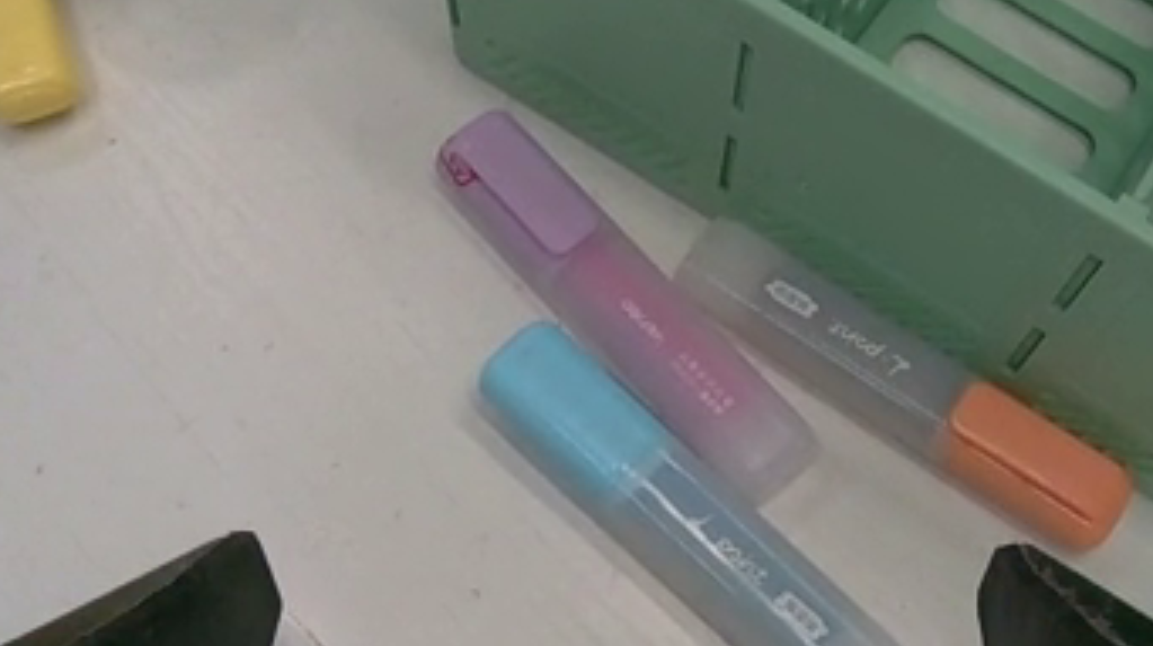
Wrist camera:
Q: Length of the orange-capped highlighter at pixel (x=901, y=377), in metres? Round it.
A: 0.12 metres
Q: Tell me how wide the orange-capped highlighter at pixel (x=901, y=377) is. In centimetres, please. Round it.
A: 2 centimetres
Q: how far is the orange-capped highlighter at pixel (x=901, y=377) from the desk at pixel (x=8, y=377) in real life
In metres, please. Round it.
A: 0.21 metres
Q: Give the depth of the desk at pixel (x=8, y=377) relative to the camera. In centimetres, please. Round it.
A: 31 centimetres
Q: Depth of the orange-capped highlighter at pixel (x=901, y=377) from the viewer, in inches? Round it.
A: 12 inches
